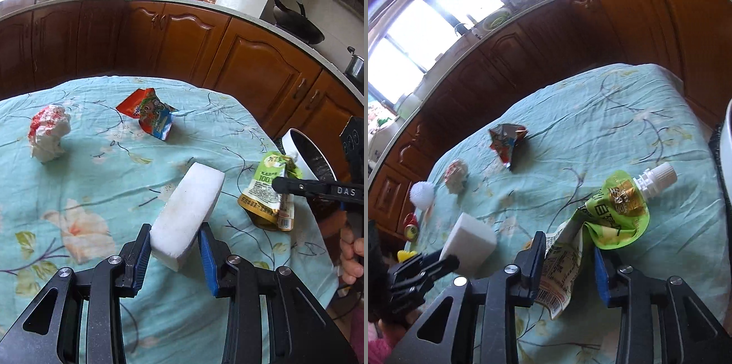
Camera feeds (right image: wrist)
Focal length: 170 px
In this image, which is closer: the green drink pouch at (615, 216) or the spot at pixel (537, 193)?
the green drink pouch at (615, 216)

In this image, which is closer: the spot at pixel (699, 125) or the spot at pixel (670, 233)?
the spot at pixel (670, 233)

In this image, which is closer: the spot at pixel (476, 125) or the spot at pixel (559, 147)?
the spot at pixel (559, 147)

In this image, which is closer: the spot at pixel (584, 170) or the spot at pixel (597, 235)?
the spot at pixel (597, 235)

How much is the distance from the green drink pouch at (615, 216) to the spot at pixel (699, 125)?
15.3 cm

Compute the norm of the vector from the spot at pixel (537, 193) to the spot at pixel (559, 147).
6.8 cm

